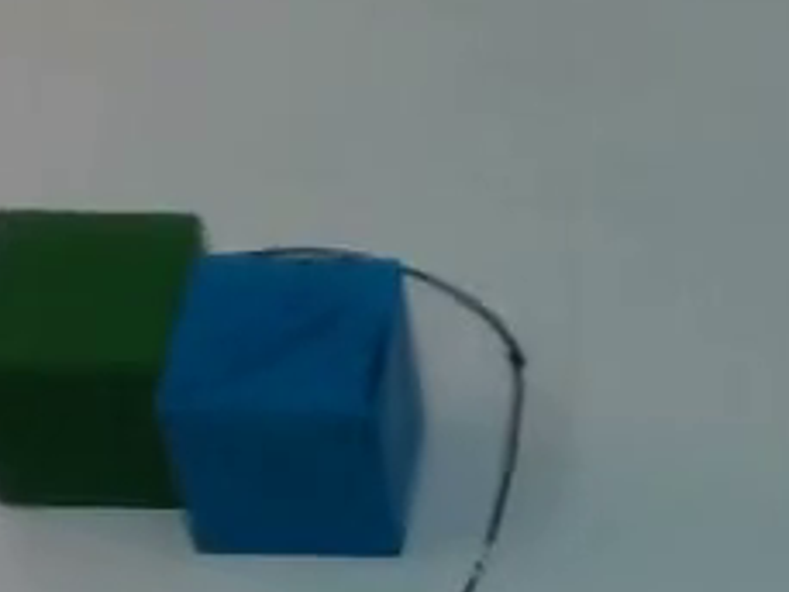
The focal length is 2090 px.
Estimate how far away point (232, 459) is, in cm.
45.5
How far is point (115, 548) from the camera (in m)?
0.487
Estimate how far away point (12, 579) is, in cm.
48.2
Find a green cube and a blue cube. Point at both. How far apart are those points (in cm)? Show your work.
Green cube: at (70, 304), depth ~ 46.6 cm
Blue cube: at (294, 373), depth ~ 45.0 cm
Gap across the image ~ 5.5 cm
Depth gap = 46.6 - 45.0 = 1.6 cm
Distance = sqrt(gap across the image**2 + depth gap**2) = sqrt(5.5**2 + 1.6**2) = 5.7 cm
